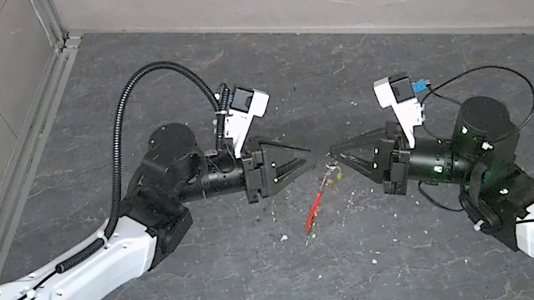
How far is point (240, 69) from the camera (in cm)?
116.6
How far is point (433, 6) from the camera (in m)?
1.202
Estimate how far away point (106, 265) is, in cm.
53.1
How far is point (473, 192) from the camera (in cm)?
62.3
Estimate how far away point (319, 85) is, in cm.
113.3
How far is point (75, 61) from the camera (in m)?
1.180
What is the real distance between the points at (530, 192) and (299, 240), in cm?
42.7
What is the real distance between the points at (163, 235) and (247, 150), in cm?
14.5
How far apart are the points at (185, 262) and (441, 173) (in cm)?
47.3
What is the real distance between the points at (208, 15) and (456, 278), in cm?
77.5
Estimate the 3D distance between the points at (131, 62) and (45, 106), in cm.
20.5
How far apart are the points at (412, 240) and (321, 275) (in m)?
0.175
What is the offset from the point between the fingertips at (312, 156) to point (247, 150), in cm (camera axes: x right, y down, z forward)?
-8.7, -1.4, -4.6
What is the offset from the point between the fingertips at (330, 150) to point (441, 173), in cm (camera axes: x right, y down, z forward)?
14.3, 2.5, -3.0
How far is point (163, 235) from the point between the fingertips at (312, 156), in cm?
22.5
